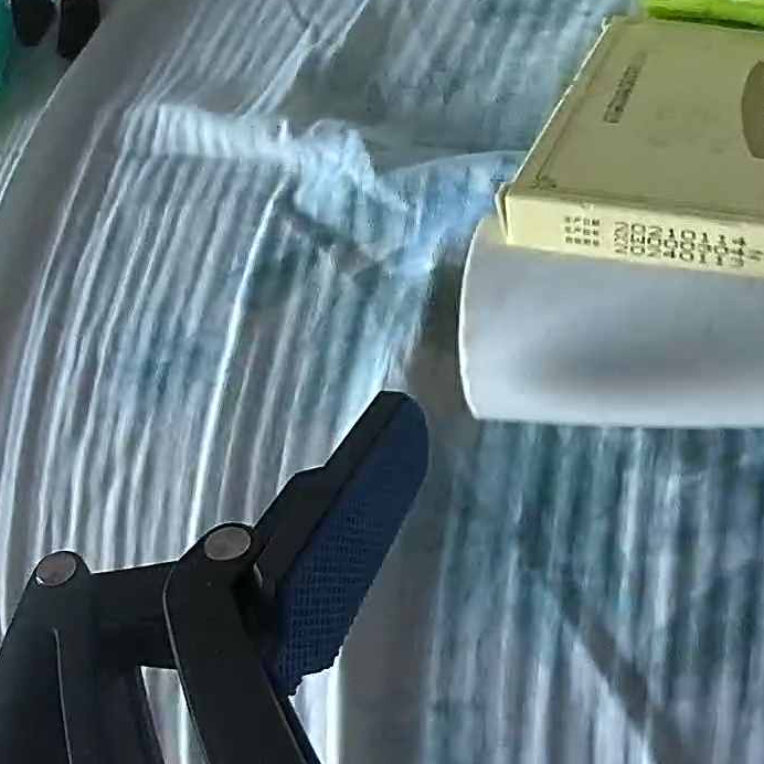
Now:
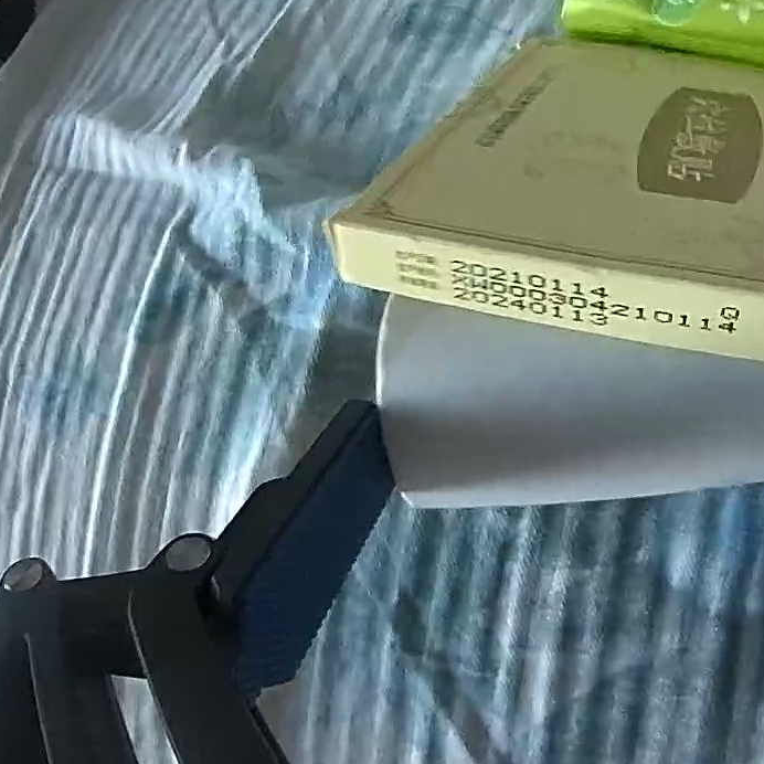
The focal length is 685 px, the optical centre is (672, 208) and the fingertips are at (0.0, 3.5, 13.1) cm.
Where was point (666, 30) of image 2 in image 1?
[735, 5]
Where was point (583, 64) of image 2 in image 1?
[669, 41]
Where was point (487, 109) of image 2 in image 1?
[601, 88]
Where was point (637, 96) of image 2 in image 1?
[724, 71]
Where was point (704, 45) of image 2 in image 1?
out of view
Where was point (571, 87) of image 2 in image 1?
[666, 64]
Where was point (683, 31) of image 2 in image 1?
[751, 5]
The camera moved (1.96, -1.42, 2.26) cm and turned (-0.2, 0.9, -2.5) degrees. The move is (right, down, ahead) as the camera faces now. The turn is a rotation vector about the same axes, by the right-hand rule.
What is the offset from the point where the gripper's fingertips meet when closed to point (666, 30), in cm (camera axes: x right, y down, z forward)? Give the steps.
In image 1: (735, 5)
Lens distortion: small
With the camera's turn undone = (735, 5) rotated by (0.2, -0.9, 2.5) degrees = (733, 5)
Parallax in x = 733 - 666 = 67 px
Pixels from centre = 733 - 672 = 61 px
Depth = (focal length * move right - pixels from centre * move ahead) / parallax = (685 * 1.96 - 61 * 2.26) / 67 = (1342.6 - 137.86) / 67 = 1204.74 / 67 = 18.0 cm
Right of the camera ~ -0.2 cm
Down from the camera ~ -4.8 cm
Offset = (right, down, depth) - fingertips = (-0.2, -4.8, 18.0) - (0.0, 3.5, 13.1) = (-0.2, -8.3, 4.9) cm
If I closed now, would that point be between the fingertips? no
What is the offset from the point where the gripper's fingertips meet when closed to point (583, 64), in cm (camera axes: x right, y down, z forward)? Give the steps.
In image 1: (669, 41)
Lens distortion: small
With the camera's turn undone = (669, 41) rotated by (0.2, -0.9, 2.5) degrees = (666, 38)
Parallax in x = 666 - 583 = 83 px
Pixels from centre = 666 - 672 = -6 px
Depth = (focal length * move right - pixels from centre * move ahead) / parallax = (685 * 1.96 - (-6) * 2.26) / 83 = (1342.6 - (-13.56)) / 83 = 1356.16 / 83 = 16.3 cm
Right of the camera = (x - centre x) * depth / focal length = (583 - 672) * 16.3 / 685 = -2.1 cm
Down from the camera = (y - centre y) * depth / focal length = (64 - 208) * 16.3 / 685 = -3.4 cm
Offset = (right, down, depth) - fingertips = (-2.1, -3.4, 16.3) - (0.0, 3.5, 13.1) = (-2.1, -6.9, 3.2) cm
If I closed now, would that point be between the fingertips? no
